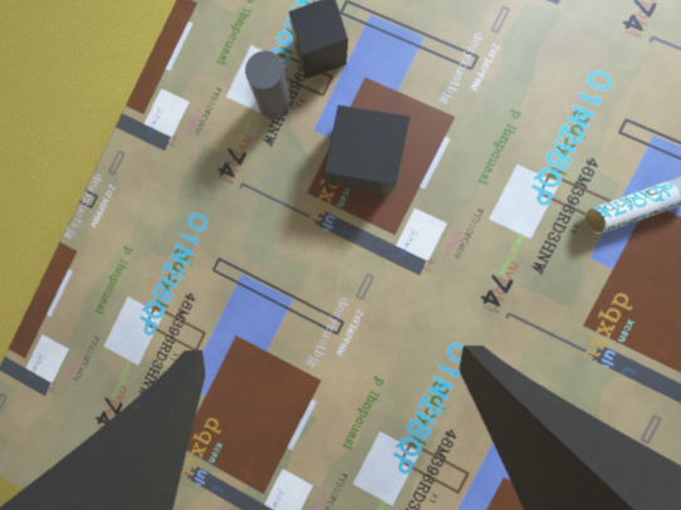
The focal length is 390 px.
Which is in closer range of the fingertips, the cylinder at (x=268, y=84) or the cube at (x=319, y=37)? the cylinder
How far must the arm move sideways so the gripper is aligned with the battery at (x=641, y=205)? right 216 mm
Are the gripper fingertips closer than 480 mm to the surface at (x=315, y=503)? yes
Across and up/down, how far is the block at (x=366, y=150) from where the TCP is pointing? right 35 mm, then up 47 mm
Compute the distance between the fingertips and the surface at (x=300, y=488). 216 mm
